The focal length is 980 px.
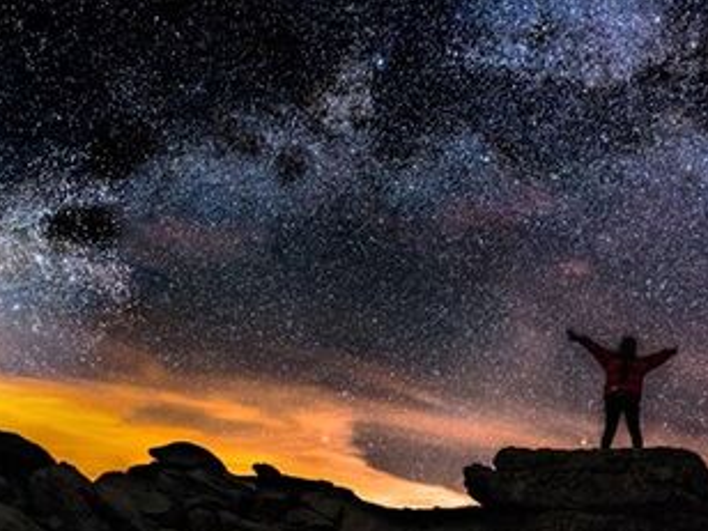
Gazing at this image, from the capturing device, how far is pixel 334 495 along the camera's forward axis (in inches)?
934

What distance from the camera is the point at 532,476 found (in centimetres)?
2057

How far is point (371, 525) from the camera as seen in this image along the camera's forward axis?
69.1 ft

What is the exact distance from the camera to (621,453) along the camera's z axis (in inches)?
810

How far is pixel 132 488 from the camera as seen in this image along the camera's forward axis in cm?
2105

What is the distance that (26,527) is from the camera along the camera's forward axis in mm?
16475

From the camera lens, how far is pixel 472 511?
2143 centimetres

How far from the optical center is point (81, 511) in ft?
60.3
